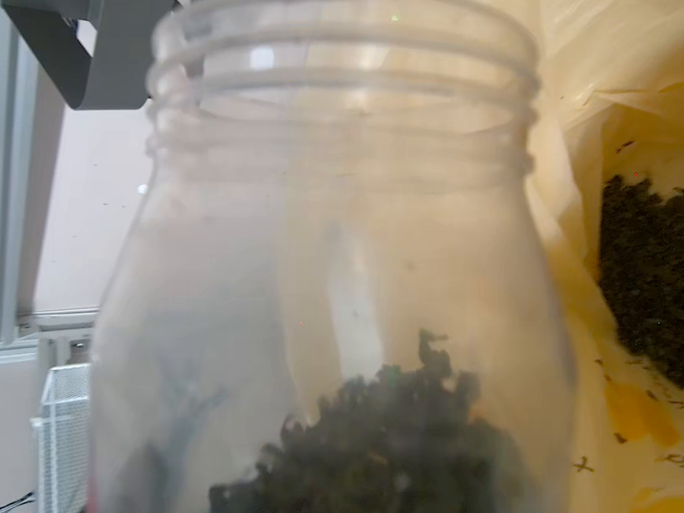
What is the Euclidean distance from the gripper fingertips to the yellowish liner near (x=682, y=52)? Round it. 30 cm.
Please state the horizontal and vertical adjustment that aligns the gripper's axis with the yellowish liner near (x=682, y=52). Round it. Right: 22 cm, then up: 6 cm.
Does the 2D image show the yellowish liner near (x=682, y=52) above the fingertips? Yes.
